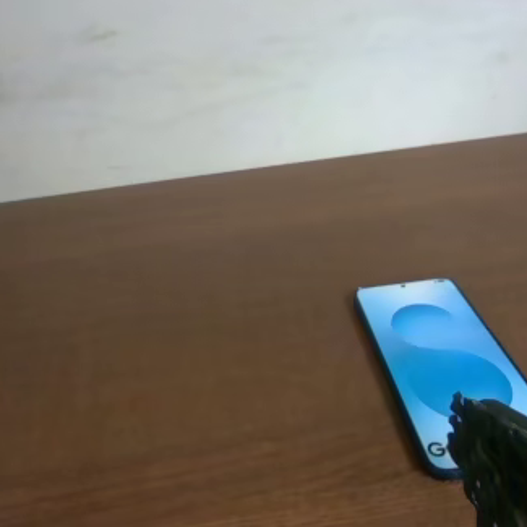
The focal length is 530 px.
1. From the wrist camera, does the phone show up left or right of the gripper? Format: JSON
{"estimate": "right"}
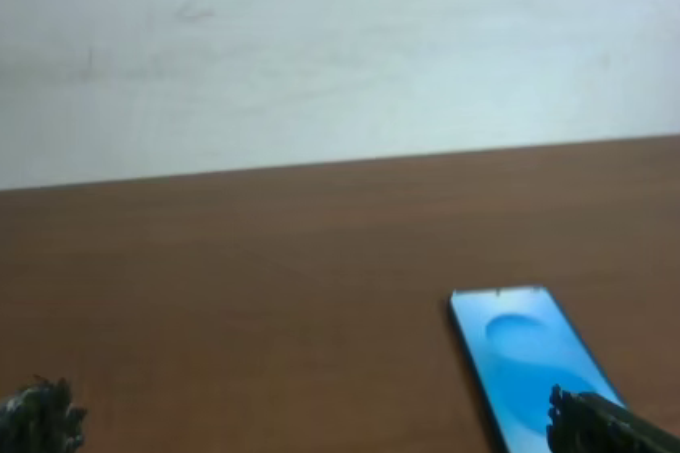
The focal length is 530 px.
2. From the wrist camera, does the phone show up left or right of the gripper? Format: JSON
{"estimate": "right"}
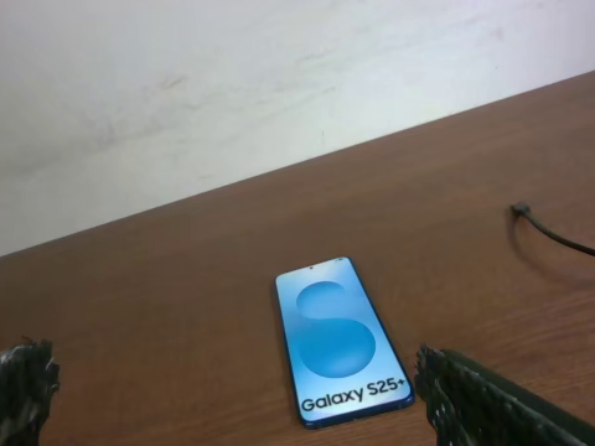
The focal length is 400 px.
3. From the wrist camera, does the phone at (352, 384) show up left or right of the gripper? Format: JSON
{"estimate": "right"}
